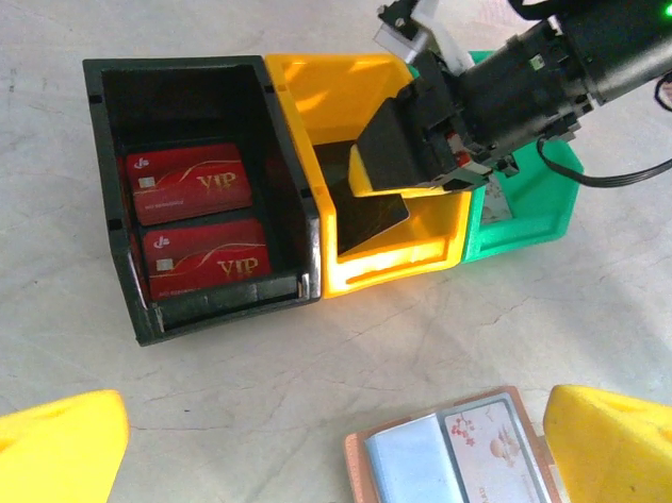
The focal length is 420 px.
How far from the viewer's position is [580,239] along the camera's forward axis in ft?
1.407

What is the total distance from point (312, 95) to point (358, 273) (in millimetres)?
158

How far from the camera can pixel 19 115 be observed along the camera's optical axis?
1.051 feet

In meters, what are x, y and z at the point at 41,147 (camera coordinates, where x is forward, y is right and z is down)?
(0.314, -0.225, -0.080)

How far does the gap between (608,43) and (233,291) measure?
238mm

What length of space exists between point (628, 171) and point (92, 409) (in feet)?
1.955

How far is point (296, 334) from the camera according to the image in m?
0.306

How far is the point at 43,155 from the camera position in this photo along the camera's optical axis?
1.022ft

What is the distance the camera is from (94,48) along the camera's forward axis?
0.368 meters

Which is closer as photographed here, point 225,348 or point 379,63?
point 225,348

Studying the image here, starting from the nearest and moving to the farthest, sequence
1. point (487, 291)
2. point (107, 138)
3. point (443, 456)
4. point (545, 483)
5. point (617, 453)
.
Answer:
point (617, 453) → point (107, 138) → point (443, 456) → point (545, 483) → point (487, 291)

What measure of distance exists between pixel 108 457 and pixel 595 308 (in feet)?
1.394

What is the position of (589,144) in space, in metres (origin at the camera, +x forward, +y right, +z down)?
(0.505, 0.307, -0.130)

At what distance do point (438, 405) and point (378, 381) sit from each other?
0.161 feet

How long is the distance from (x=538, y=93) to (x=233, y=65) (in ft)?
0.661

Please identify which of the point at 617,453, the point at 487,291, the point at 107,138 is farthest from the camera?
the point at 487,291

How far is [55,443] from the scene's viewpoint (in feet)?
0.232

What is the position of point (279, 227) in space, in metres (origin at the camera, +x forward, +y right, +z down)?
(0.312, -0.042, -0.018)

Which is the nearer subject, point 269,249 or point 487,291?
point 269,249

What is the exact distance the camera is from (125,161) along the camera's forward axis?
12.37 inches

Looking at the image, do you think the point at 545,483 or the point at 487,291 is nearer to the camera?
the point at 545,483

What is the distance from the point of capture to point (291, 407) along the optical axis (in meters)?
0.282

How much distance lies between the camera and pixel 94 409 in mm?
81
